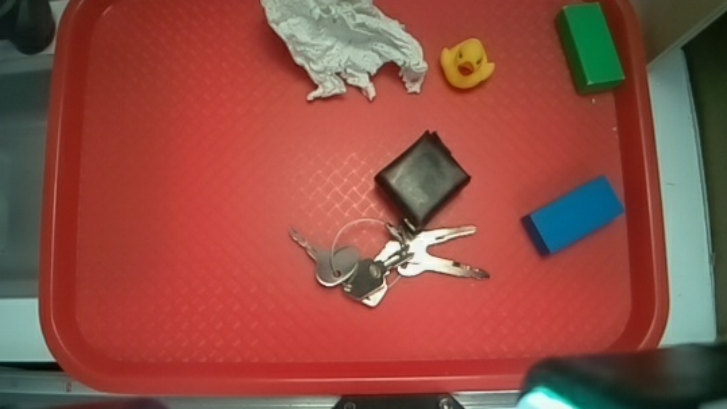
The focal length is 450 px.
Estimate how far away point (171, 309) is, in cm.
29.6
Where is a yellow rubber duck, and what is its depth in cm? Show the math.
Position in the image: (466, 65)
Endpoints: (444, 74), (487, 57)
Size in the image = √((487 - 444)² + (74 - 57)²) = 46 px
Real size ≈ 3.1 cm
Distance from the camera = focal length × real size / size in the image = 450 × 3.1 / 46 = 30.3 cm
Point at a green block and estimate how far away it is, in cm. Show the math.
Position in the image: (588, 49)
Endpoints: (566, 55), (612, 40)
Size in the image = √((612 - 566)² + (55 - 40)²) = 48 px
Real size ≈ 3.5 cm
Distance from the camera = focal length × real size / size in the image = 450 × 3.5 / 48 = 32.8 cm
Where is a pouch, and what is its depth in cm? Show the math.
Position in the image: (422, 180)
Endpoints: (394, 205), (452, 156)
Size in the image = √((452 - 394)² + (205 - 156)²) = 76 px
Real size ≈ 4.8 cm
Distance from the camera = focal length × real size / size in the image = 450 × 4.8 / 76 = 28.4 cm
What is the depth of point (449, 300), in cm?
29.9
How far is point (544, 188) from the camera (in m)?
0.305
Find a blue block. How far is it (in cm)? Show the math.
Position in the image: (572, 215)
Endpoints: (531, 240), (615, 193)
Size in the image = √((615 - 531)² + (240 - 193)²) = 96 px
Real size ≈ 6.4 cm
Distance from the camera = focal length × real size / size in the image = 450 × 6.4 / 96 = 30.0 cm
